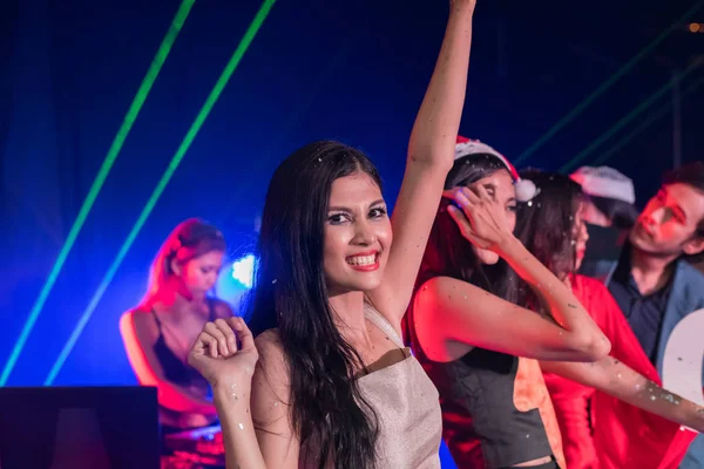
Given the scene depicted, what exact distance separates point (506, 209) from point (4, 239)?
176cm

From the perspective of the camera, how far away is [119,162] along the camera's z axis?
317cm

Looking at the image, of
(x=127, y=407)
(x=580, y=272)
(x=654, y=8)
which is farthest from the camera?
(x=654, y=8)

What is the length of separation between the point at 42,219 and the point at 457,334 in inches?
66.5

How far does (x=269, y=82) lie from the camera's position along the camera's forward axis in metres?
3.39

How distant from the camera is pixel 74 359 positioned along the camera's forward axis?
3152mm

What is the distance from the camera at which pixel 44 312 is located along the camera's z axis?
9.98 feet

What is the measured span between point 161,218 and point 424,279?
1.50 meters

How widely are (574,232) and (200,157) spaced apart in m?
1.46

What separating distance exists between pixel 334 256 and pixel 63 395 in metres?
0.49

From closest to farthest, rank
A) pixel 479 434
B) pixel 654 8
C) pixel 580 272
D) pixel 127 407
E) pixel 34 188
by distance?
1. pixel 127 407
2. pixel 479 434
3. pixel 34 188
4. pixel 580 272
5. pixel 654 8

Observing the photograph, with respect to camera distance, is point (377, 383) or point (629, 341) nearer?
point (377, 383)

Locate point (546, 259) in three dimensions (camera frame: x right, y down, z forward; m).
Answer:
(0.64, 0.08, 2.79)

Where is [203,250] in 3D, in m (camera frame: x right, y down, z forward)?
(-0.59, 0.06, 3.38)

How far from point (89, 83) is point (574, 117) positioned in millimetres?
2314

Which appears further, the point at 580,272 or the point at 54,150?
the point at 580,272

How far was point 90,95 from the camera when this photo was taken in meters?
3.06

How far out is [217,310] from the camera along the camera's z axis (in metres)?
3.53

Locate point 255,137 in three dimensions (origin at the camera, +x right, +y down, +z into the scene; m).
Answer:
(-0.39, -0.39, 3.40)

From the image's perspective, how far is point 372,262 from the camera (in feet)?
4.84

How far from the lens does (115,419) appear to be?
4.31 feet

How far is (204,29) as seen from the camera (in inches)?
127

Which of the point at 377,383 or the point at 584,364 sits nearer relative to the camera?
the point at 377,383
